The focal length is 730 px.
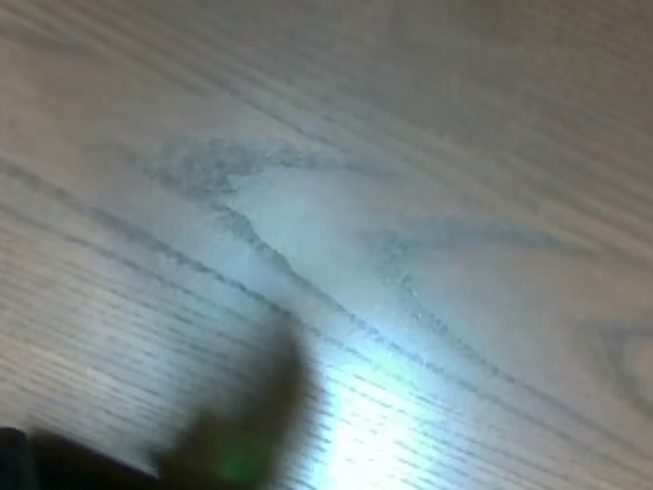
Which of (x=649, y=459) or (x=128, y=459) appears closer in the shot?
(x=649, y=459)

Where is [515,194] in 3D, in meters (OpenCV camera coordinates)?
(0.087, -0.023, 0.325)

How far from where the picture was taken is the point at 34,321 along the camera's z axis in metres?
0.37

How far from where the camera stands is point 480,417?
35.6 cm

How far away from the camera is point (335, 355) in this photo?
35.6 centimetres

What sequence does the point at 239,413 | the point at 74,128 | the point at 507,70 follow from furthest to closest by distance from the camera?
the point at 239,413 > the point at 74,128 > the point at 507,70

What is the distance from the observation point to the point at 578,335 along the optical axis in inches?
13.34

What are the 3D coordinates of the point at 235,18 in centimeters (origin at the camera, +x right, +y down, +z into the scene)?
(-4.0, -10.0, 31.9)

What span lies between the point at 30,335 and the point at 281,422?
13.3 cm

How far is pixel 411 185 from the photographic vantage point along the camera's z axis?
0.33 m

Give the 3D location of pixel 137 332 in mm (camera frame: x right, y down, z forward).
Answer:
(-92, 43, 365)

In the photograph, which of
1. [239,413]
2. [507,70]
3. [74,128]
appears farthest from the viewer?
[239,413]

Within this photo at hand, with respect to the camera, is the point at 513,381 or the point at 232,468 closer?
the point at 513,381

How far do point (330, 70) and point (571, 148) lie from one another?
0.11 meters

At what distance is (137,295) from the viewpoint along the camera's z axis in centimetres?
35.9

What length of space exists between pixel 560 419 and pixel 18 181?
28.5 centimetres

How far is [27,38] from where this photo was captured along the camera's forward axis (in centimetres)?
33.3

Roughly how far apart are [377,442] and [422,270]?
9.2cm

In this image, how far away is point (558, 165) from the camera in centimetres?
31.9

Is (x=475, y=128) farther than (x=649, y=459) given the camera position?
No

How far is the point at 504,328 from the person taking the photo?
34.2cm

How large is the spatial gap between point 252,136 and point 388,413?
150mm
